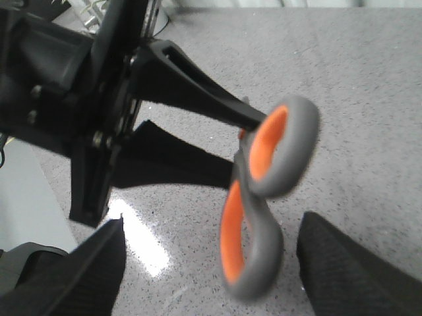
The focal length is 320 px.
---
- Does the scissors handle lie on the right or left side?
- right
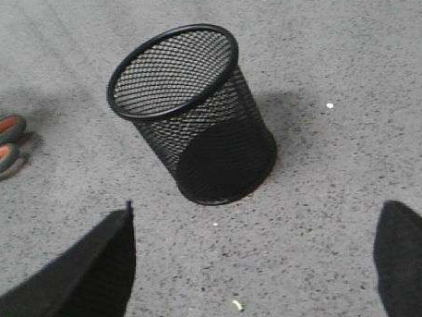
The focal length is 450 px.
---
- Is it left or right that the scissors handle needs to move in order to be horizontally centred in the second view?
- right
